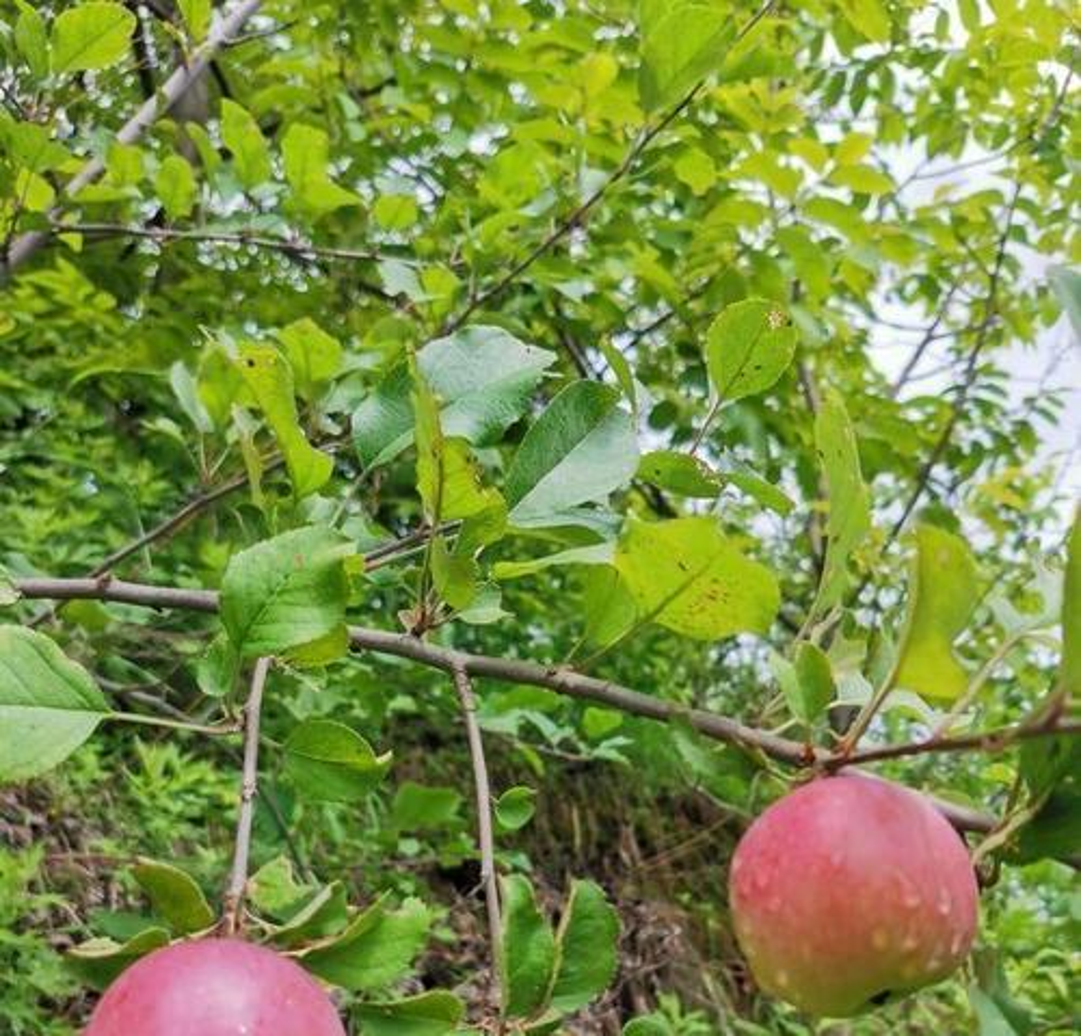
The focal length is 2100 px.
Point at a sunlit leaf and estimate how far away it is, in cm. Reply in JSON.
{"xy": [284, 416], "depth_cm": 73.6}
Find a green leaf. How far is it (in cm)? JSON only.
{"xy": [839, 498], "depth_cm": 67.8}
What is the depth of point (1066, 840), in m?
0.609
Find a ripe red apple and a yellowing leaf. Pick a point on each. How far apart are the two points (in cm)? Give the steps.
Ripe red apple: pixel (852, 896), depth ≈ 59.4 cm
Yellowing leaf: pixel (937, 615), depth ≈ 59.7 cm
Gap in the image plane ≈ 8.3 cm
Depth gap = 59.7 - 59.4 = 0.3 cm
Straight-line distance = √(gap in the image plane² + depth gap²) = √(8.3² + 0.3²) = 8.3 cm
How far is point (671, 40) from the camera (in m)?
0.997
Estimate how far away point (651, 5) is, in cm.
104.7
